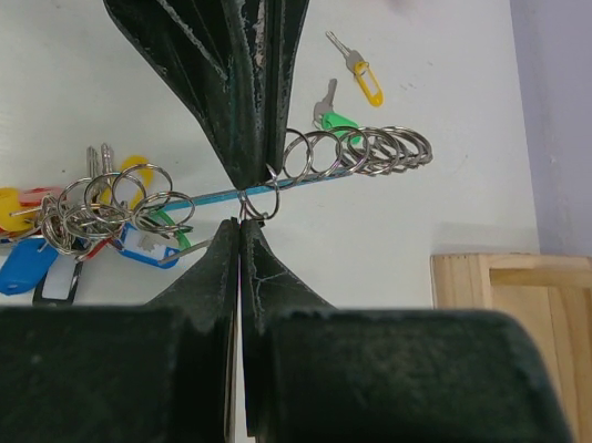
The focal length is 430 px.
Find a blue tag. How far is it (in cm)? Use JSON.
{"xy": [28, 265], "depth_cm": 22.5}
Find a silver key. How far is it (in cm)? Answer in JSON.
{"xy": [353, 58], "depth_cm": 42.4}
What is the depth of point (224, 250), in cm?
11.0
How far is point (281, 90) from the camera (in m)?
0.12
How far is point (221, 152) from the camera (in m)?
0.14
